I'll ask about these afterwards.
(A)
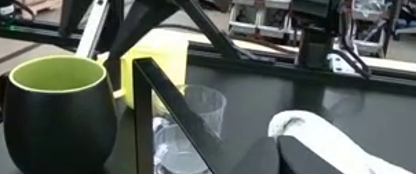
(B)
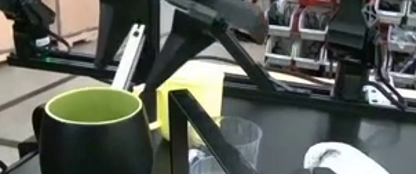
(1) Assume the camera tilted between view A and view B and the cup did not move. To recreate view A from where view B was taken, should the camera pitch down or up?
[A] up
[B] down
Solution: B
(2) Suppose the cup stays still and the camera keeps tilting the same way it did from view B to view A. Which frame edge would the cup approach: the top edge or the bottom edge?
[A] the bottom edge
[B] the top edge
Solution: B
